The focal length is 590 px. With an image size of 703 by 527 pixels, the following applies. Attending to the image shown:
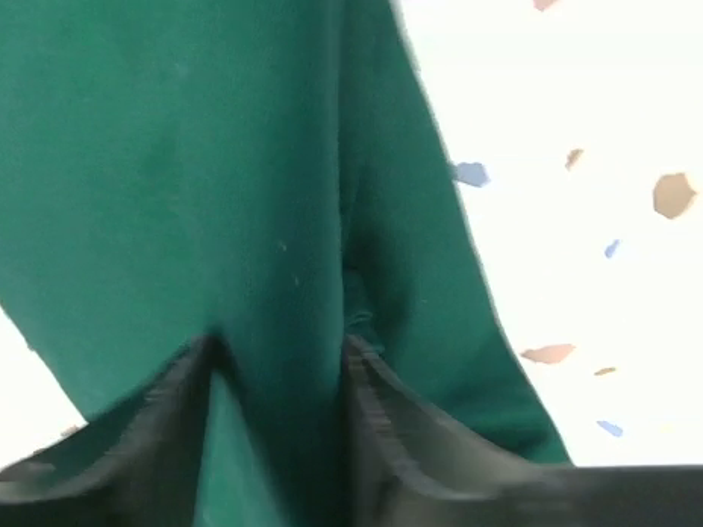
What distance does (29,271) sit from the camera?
0.629ft

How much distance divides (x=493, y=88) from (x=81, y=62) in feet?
0.411

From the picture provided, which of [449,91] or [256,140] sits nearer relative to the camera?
[256,140]

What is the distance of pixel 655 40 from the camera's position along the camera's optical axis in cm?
17.2

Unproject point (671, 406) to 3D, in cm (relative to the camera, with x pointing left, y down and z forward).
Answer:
(-12.5, 5.6, 24.0)

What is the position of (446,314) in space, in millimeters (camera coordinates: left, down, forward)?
(-31, 17, 199)

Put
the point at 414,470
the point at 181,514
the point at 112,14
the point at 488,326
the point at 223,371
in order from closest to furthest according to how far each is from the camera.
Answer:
the point at 414,470, the point at 181,514, the point at 223,371, the point at 112,14, the point at 488,326

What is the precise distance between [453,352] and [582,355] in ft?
0.199

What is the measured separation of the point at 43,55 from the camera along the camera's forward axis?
16.8 centimetres

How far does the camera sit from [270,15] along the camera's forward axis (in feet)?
0.486

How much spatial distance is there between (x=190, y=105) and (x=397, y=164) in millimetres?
64

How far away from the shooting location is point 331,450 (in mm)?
131

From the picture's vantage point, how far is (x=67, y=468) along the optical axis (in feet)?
0.231

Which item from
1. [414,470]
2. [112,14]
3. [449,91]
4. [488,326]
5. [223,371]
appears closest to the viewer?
[414,470]

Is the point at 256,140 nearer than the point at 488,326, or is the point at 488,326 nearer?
the point at 256,140

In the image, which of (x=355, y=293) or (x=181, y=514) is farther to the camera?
(x=355, y=293)

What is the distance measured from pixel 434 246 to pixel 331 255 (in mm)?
51

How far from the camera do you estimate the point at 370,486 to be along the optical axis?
92 mm

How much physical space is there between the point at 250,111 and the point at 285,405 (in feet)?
0.245

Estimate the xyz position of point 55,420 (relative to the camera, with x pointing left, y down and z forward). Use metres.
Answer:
(0.153, 0.081, 0.295)

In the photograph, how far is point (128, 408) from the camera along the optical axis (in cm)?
9.5

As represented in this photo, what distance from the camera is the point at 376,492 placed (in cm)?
8.6

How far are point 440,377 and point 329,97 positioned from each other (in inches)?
4.03
